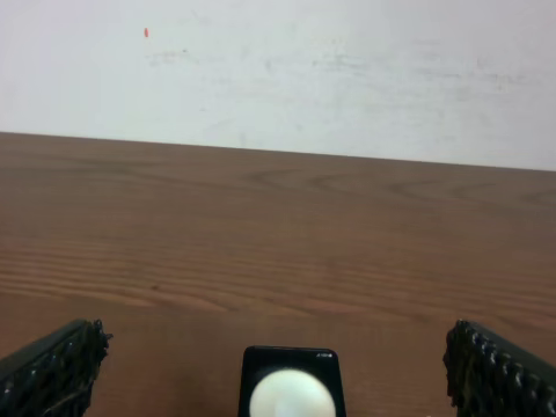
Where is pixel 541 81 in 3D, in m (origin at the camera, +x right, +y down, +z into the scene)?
(0.394, -0.190, 0.559)

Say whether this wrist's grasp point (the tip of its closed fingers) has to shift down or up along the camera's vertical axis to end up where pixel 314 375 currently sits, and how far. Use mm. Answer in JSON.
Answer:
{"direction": "down", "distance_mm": 84}

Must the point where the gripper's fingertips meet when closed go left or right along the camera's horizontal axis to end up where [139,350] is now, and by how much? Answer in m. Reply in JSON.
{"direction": "left", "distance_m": 0.102}

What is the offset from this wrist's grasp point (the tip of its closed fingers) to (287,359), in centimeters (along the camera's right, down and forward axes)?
(0.8, 7.6, 17.8)

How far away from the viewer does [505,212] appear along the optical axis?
492mm

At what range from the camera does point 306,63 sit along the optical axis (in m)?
0.540

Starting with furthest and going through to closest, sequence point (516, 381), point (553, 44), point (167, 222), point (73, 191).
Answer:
point (553, 44) → point (73, 191) → point (167, 222) → point (516, 381)

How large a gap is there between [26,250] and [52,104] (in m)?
0.296

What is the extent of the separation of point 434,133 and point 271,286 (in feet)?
1.337

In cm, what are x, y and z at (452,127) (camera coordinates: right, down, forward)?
(27.6, -12.7, 59.5)

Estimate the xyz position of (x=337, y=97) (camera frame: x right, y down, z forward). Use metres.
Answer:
(0.090, -0.166, 0.566)

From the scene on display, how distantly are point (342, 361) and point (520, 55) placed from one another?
1.707 feet

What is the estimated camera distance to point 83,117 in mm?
573

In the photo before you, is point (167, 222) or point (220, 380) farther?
point (167, 222)

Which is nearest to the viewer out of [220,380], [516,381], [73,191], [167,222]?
[516,381]

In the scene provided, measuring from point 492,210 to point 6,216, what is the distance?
1.930ft

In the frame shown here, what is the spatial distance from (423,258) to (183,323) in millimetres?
249

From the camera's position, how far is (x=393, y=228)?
0.439 metres

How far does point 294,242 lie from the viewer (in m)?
0.404

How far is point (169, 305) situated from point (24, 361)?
10.12 inches

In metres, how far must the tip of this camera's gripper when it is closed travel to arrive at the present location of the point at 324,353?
0.201

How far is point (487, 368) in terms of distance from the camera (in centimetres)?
8.1

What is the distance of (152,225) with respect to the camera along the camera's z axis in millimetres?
411

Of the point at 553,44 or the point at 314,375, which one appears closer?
the point at 314,375

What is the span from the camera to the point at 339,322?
1.034 feet

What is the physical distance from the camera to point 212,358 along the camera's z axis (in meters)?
0.278

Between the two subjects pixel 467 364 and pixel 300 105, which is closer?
pixel 467 364
